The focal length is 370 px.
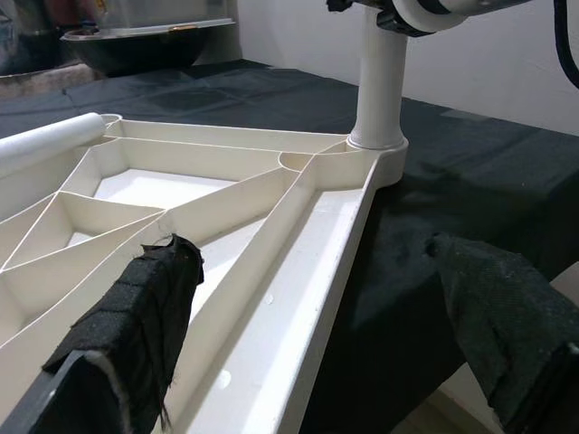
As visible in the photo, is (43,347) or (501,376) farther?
(43,347)

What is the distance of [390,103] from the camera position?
0.313 meters

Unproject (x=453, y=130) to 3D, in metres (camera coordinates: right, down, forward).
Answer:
(0.213, -0.113, 0.472)

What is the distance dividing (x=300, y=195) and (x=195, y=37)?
0.745 metres

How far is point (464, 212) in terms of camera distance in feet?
0.965

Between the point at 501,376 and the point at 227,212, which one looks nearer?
the point at 501,376

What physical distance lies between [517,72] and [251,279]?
484mm

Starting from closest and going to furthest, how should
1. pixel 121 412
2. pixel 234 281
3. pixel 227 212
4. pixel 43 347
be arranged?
pixel 121 412 → pixel 43 347 → pixel 234 281 → pixel 227 212

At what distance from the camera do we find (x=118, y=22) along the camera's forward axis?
877mm

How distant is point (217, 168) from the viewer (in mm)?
358

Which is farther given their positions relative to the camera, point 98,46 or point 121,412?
point 98,46

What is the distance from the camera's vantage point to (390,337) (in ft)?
0.718

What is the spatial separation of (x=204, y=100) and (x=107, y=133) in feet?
0.877

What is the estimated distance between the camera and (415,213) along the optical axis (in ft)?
0.959

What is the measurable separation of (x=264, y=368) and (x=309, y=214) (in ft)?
0.423

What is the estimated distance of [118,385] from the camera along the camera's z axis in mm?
62

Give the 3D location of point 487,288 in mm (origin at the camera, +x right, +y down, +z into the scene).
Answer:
(42, 15, 77)

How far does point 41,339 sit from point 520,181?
38.0 centimetres

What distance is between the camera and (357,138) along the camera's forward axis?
1.089 feet

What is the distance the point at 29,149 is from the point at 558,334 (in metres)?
0.379

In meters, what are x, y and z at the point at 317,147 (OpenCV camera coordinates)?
(0.027, -0.068, 0.356)

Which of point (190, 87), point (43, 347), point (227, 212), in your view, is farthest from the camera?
point (190, 87)

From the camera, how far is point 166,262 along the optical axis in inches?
3.16
